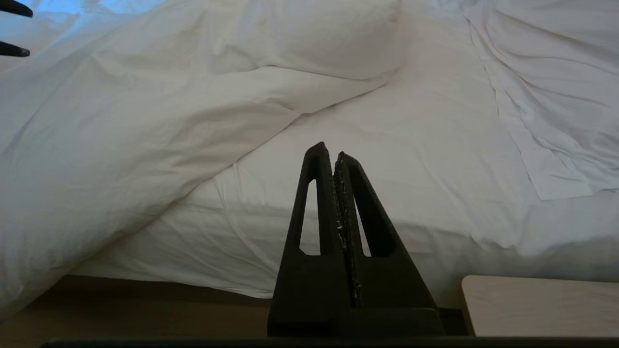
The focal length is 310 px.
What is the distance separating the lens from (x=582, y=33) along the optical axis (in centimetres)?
55.0

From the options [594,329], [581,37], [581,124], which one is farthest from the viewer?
[581,37]

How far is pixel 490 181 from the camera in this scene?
0.464 m

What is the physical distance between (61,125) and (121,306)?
1.962 ft

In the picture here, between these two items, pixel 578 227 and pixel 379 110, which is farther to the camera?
pixel 379 110

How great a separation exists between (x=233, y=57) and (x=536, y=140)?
0.515 metres

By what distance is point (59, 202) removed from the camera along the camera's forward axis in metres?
0.400

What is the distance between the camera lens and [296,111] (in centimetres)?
51.7

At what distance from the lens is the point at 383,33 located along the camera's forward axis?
484mm

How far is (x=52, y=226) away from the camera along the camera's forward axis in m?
0.406

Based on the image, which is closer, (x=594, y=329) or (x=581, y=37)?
(x=594, y=329)

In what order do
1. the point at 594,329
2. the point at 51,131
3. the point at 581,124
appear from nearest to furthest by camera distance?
the point at 594,329 → the point at 51,131 → the point at 581,124

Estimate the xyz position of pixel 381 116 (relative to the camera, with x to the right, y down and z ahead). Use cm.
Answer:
(12.9, -10.5, 56.2)

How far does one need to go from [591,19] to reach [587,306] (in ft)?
1.624

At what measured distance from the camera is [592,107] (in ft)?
1.545

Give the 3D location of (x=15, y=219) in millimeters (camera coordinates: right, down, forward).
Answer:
(-378, 57, 396)

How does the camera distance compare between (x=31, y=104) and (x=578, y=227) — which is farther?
(x=31, y=104)

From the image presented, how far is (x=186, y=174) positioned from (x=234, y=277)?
214 mm

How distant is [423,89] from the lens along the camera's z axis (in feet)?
2.062

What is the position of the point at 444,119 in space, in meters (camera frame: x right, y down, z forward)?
(0.242, -0.099, 0.557)

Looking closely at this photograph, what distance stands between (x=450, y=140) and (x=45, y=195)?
0.595 meters

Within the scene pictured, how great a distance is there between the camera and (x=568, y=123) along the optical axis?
494mm

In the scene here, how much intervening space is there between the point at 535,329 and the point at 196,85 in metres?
0.555
